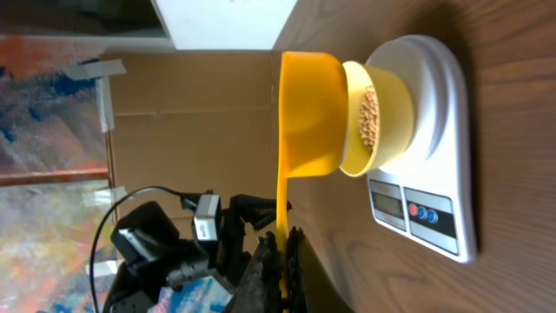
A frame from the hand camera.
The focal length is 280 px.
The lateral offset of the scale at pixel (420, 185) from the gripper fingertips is 0.146 m to the right.
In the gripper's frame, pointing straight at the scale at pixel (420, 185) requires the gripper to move down.
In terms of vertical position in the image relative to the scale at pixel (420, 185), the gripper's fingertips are further down.
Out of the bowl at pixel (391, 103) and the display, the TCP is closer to the bowl.
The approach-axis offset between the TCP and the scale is 0.175 m.
